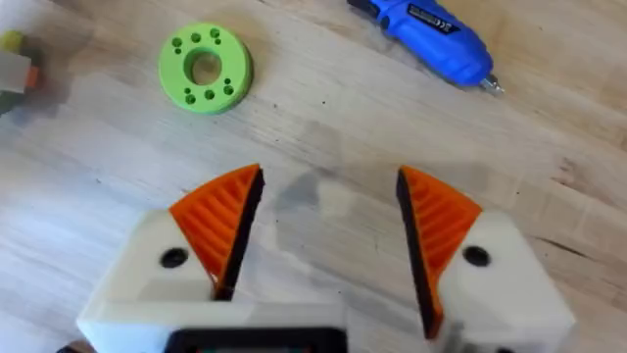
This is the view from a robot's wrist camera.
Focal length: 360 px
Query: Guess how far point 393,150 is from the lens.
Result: 36.5 cm from the camera.
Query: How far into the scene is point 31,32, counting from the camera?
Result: I'd estimate 37.3 cm.
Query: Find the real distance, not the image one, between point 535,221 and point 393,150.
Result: roughly 16.0 cm
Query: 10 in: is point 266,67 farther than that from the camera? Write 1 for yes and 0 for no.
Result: 1
